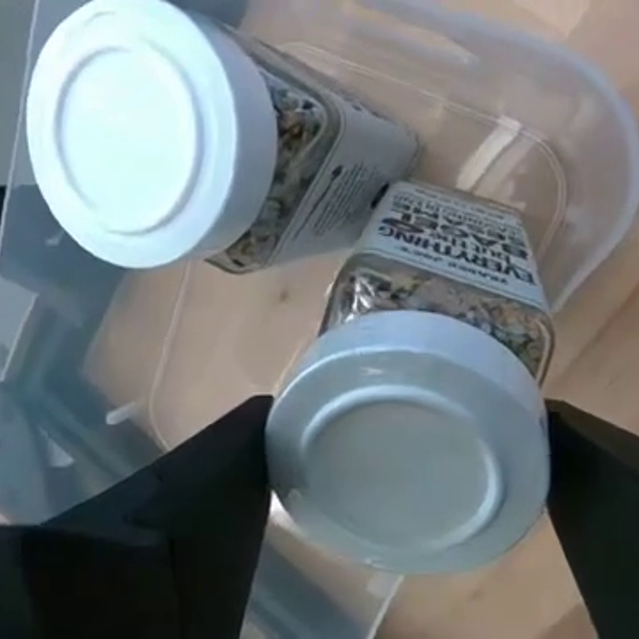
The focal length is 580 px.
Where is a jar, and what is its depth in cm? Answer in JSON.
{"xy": [410, 464], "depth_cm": 8.4}
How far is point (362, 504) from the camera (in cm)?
8.9
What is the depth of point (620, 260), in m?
0.172
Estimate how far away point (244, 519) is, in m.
0.083
